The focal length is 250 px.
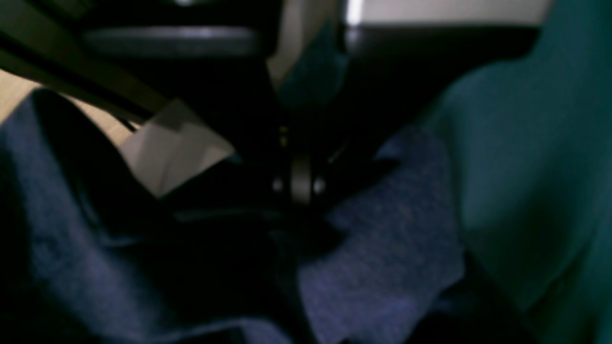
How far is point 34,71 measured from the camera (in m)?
0.16

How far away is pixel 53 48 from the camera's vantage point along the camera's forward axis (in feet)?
0.51
